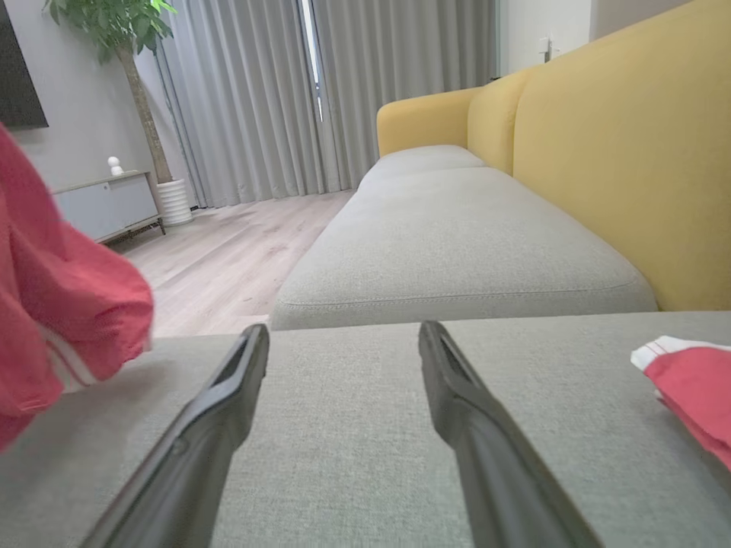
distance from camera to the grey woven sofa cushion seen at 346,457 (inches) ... 8.5
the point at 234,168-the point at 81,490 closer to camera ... point at 81,490
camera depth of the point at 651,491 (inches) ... 7.2
